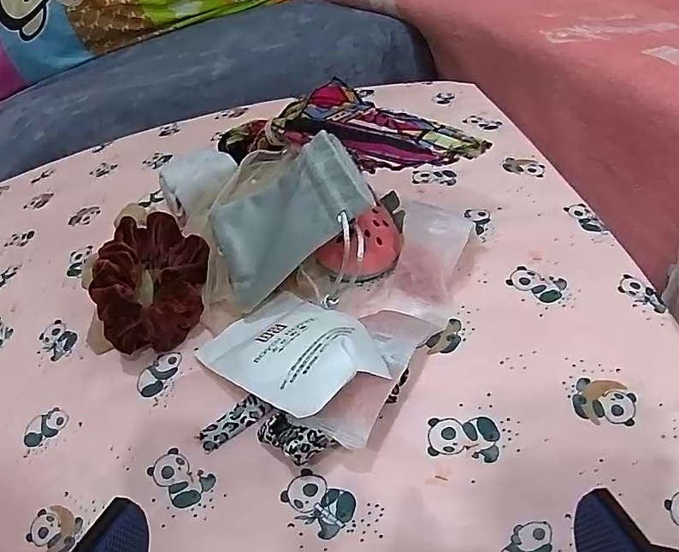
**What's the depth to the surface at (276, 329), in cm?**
It's 27.0 centimetres away.

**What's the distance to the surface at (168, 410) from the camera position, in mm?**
The surface at (168, 410) sits about 270 millimetres away.

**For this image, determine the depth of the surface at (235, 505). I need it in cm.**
Estimated at 22.4 centimetres.

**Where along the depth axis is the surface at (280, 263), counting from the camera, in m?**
It's 0.290 metres away.

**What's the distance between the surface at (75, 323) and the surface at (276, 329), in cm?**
Roughly 16.4 centimetres.

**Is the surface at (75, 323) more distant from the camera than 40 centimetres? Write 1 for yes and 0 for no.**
0

